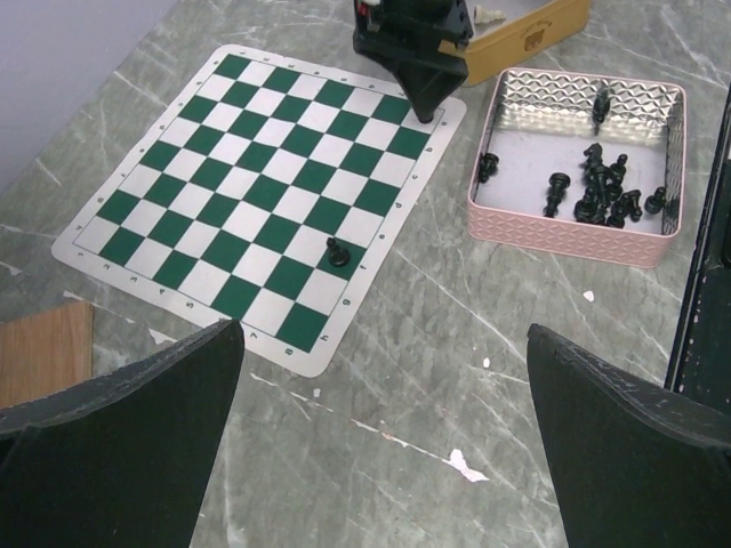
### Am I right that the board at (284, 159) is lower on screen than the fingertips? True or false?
False

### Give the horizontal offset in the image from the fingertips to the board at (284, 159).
0.124 m to the left

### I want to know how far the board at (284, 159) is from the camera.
Approx. 0.529 m

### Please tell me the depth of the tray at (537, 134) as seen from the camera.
Approx. 0.502 m

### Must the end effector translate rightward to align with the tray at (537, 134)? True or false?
True

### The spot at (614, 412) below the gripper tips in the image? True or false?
True

